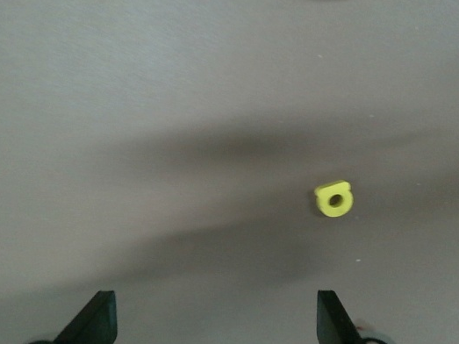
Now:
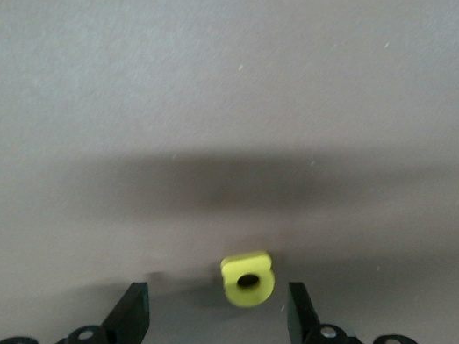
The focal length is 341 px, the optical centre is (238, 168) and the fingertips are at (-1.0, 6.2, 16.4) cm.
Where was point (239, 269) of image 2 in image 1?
[328, 192]
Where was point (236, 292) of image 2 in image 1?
[328, 207]
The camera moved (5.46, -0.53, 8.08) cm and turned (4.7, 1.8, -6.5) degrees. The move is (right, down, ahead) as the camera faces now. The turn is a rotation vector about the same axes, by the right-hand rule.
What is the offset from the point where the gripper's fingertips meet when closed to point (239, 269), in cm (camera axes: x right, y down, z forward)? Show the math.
Same point in image 1: (328, 192)
Lens distortion: small
Corrected for the turn = (328, 192) rotated by (-4.7, -1.8, 6.5) degrees = (313, 229)
Shift in x = 313 - 239 = 74 px
Pixels from centre = 313 - 238 = 75 px
Depth = (focal length * move right - pixels from centre * move ahead) / shift = (341 * 5.46 - 75 * 8.08) / 74 = (1861.86 - 606) / 74 = 1255.86 / 74 = 17.0 cm
Right of the camera = (x - centre x) * depth / focal length = (239 - 238) * 17.0 / 341 = 0.0 cm
Down from the camera = (y - centre y) * depth / focal length = (269 - 168) * 17.0 / 341 = 5.0 cm
From the fingertips = (right, down, depth) - fingertips = (0.0, 5.0, 17.0) - (-1.0, 6.2, 16.4) = (1.0, -1.2, 0.6) cm
Between the fingers? maybe
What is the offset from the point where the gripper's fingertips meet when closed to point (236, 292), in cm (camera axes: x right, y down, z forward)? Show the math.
Same point in image 1: (328, 207)
Lens distortion: small
Corrected for the turn = (328, 207) rotated by (-4.7, -1.8, 6.5) degrees = (311, 245)
Shift in x = 311 - 236 = 75 px
Pixels from centre = 311 - 238 = 73 px
Depth = (focal length * move right - pixels from centre * move ahead) / shift = (341 * 5.46 - 73 * 8.08) / 75 = (1861.86 - 589.84) / 75 = 1272.02 / 75 = 17.0 cm
Right of the camera = (x - centre x) * depth / focal length = (236 - 238) * 17.0 / 341 = -0.1 cm
Down from the camera = (y - centre y) * depth / focal length = (292 - 168) * 17.0 / 341 = 6.2 cm
From the fingertips = (right, down, depth) - fingertips = (-0.1, 6.2, 17.0) - (-1.0, 6.2, 16.4) = (0.9, 0.0, 0.6) cm
Between the fingers? yes
